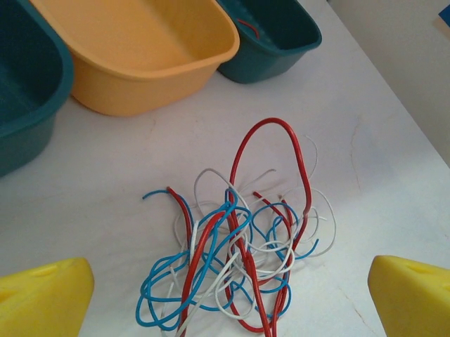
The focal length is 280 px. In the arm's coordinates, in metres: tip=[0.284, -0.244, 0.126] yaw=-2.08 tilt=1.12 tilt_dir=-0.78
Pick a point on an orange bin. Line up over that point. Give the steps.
Orange bin: at (144, 54)
Where the gripper would land: (151, 306)
Error right in the image: about -0.041 m
Error up in the image: about 0.227 m
Image right, in the arm's axes = (cos(yaw), sin(yaw)) = (cos(-2.08), sin(-2.08)) = (-0.487, -0.873)
Image up, in the arm's axes = (-sin(yaw), cos(yaw)) = (0.873, -0.487)
Move = error right * image right + error up * image up = -0.041 * (-0.487, -0.873) + 0.227 * (0.873, -0.487) = (0.218, -0.075) m
Goal = tip + move = (0.284, -0.244) + (0.218, -0.075) = (0.502, -0.319) m
Distance to move = sqrt(0.218^2 + (-0.075)^2) = 0.231 m
Lined up before moving (within 0.02 m)? 0.231 >= 0.02, so no
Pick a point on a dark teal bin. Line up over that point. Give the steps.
Dark teal bin: at (277, 29)
Where the gripper would land: (151, 306)
Error right in the image: about 0.122 m
Error up in the image: about 0.368 m
Image right, in the arm's axes = (cos(yaw), sin(yaw)) = (cos(-2.08), sin(-2.08)) = (-0.487, -0.873)
Image up, in the arm's axes = (-sin(yaw), cos(yaw)) = (0.873, -0.487)
Move = error right * image right + error up * image up = 0.122 * (-0.487, -0.873) + 0.368 * (0.873, -0.487) = (0.262, -0.286) m
Goal = tip + move = (0.284, -0.244) + (0.262, -0.286) = (0.546, -0.530) m
Distance to move = sqrt(0.262^2 + (-0.286)^2) = 0.388 m
Lined up before moving (within 0.02 m)? 0.388 >= 0.02, so no
